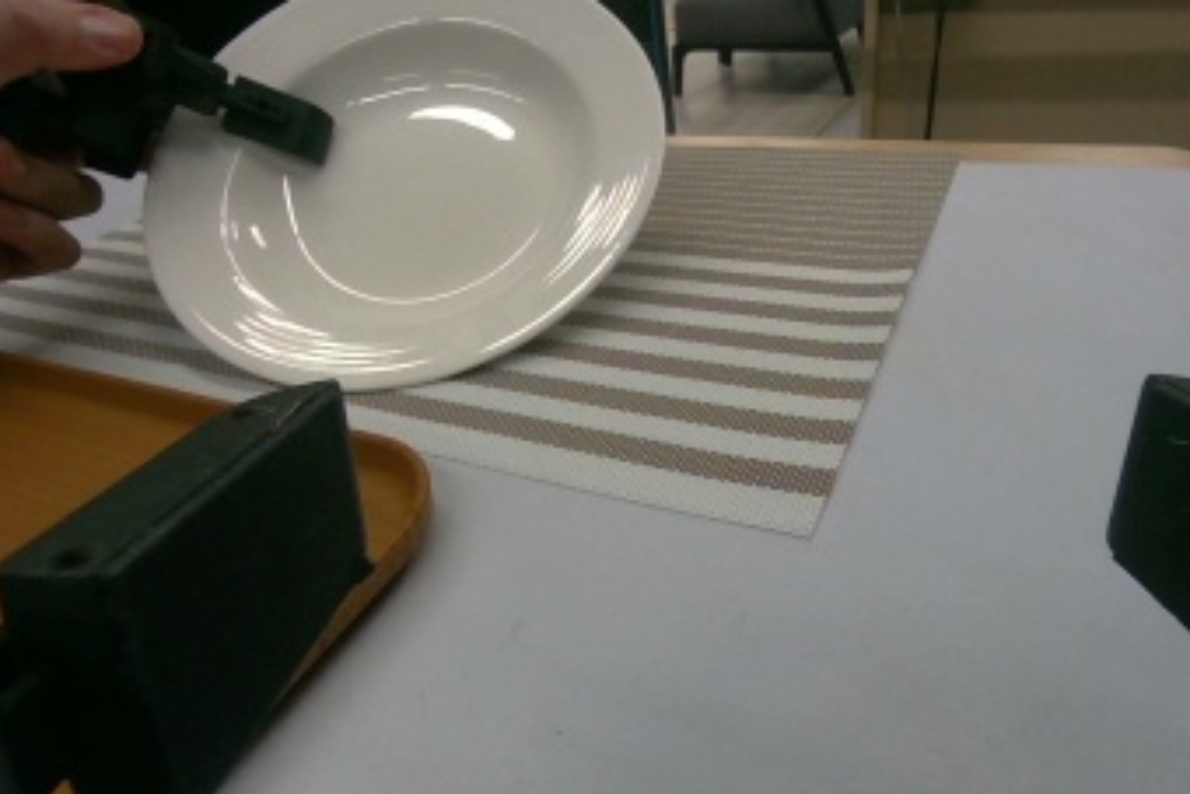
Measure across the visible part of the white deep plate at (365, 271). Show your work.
Real span ~ 20.3 cm
Edge pixels: (148, 194), (652, 194)
Span in pixels = 652 - 148 = 504 px
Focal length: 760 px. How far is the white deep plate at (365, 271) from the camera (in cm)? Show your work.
Depth = focal length * real span / span in pixels = 760 * 20.3 / 504 = 30.6 cm
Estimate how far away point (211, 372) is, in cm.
29.2
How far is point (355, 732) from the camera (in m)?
0.159
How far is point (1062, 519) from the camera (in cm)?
18.6
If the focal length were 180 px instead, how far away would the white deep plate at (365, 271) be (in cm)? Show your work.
Depth = focal length * real span / span in pixels = 180 * 20.3 / 504 = 7.2 cm
